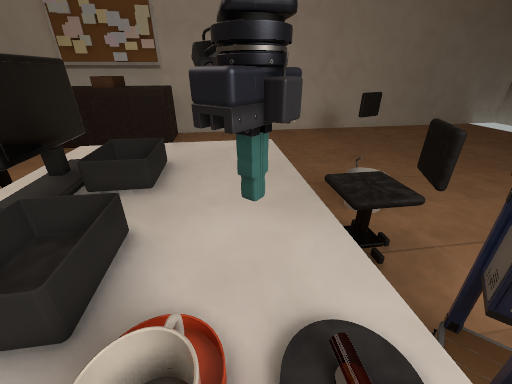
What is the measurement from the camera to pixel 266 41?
186mm

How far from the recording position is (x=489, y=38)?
5.04m

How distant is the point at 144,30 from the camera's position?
3919mm

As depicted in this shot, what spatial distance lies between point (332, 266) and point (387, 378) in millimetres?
218

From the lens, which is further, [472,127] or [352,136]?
[472,127]

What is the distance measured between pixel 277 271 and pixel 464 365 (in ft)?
3.02

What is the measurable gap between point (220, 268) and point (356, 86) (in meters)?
5.59

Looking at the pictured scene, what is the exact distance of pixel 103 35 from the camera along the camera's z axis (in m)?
3.90

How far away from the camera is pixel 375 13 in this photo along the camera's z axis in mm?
4535

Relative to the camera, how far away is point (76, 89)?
11.855 ft

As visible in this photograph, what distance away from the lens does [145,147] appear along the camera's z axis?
1072 millimetres

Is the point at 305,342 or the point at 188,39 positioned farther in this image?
the point at 188,39

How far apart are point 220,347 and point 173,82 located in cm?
502.5

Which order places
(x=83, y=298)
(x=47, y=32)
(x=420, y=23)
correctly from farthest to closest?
(x=420, y=23) → (x=47, y=32) → (x=83, y=298)

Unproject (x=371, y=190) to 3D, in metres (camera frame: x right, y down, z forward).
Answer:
(0.685, -0.009, 1.434)

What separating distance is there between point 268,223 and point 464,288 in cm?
83.5

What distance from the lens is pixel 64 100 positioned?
3.116ft

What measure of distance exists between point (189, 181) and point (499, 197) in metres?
3.04

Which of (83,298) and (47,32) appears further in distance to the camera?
(47,32)

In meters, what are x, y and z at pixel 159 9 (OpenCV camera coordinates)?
(-1.616, -3.055, 4.049)

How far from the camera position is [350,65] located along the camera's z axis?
4874 mm

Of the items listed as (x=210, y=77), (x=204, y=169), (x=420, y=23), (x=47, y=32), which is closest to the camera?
(x=210, y=77)

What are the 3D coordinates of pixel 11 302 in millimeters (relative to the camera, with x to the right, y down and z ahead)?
(-321, 145, 317)
